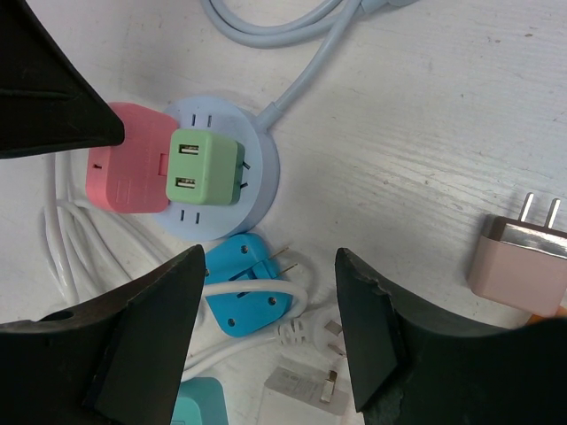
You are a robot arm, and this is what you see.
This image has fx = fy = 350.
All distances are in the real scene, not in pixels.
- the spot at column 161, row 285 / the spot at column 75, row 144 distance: 9.9 cm
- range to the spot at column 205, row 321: 27.2 cm
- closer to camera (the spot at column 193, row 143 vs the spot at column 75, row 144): the spot at column 75, row 144
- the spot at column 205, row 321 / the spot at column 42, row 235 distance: 19.1 cm
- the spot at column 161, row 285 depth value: 10.0 cm
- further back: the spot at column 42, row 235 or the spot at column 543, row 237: the spot at column 42, row 235
